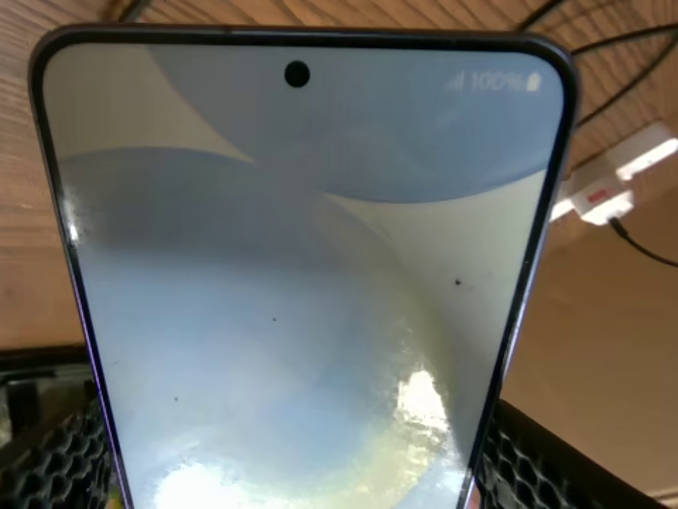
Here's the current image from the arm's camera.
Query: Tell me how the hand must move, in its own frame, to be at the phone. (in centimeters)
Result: right: 0.1 centimeters / up: 3.5 centimeters / back: 0.5 centimeters
